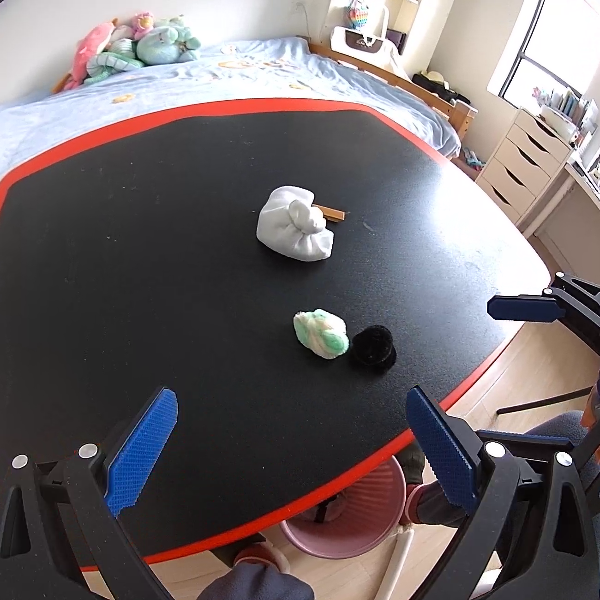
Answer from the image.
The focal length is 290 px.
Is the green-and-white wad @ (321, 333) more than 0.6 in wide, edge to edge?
yep
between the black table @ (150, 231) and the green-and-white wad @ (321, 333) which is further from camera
the black table
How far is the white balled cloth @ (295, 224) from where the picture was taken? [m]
0.189 m
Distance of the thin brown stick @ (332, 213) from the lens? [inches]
9.7 in
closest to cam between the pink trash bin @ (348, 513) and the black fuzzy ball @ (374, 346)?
the black fuzzy ball
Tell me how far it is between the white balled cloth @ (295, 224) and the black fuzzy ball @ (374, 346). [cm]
9.7 cm
